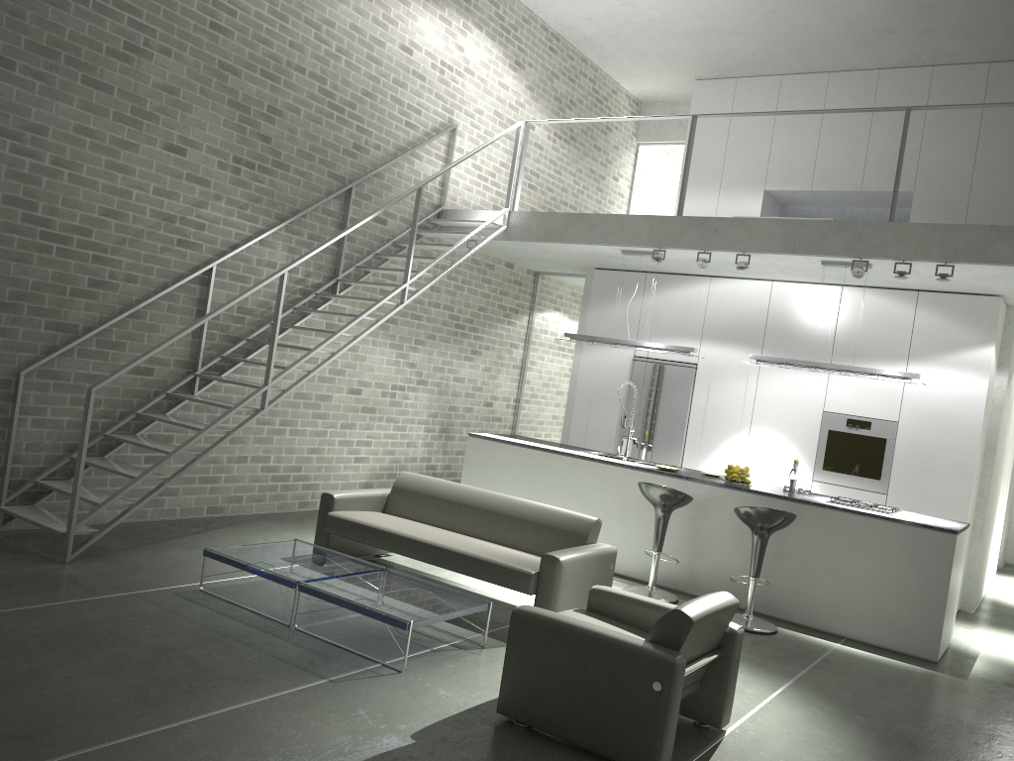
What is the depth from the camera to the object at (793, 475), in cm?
757.9
